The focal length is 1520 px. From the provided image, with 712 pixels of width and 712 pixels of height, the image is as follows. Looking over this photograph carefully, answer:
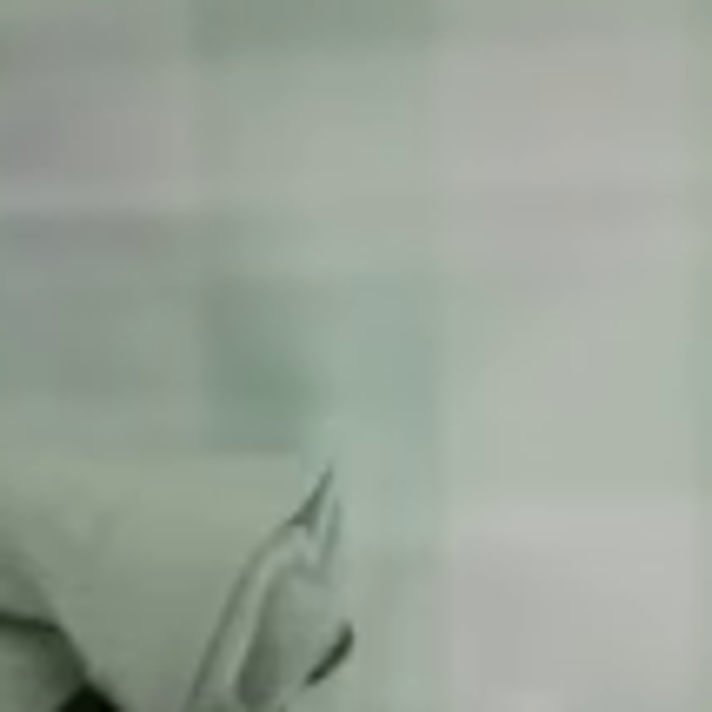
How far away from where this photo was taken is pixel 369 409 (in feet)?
0.840

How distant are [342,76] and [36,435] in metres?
0.080

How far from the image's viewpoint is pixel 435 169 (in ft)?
0.838

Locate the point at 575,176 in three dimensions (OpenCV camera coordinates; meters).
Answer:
(0.035, -0.029, 0.254)

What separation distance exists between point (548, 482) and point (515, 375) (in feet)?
0.059

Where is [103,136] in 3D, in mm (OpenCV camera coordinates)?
(-43, -38, 259)

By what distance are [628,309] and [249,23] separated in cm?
7.8

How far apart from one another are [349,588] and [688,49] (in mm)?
102

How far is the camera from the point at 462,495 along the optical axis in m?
0.255

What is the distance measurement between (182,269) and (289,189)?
0.073 ft

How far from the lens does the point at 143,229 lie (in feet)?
0.849

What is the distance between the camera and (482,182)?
25.5 cm

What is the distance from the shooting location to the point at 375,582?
256 mm

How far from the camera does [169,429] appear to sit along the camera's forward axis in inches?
10.16

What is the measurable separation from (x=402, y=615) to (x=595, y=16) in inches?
4.02

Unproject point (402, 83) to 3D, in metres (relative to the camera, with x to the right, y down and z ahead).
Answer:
(0.007, -0.045, 0.256)

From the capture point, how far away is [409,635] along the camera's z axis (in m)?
0.255

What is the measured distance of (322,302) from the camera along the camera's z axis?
25.7cm
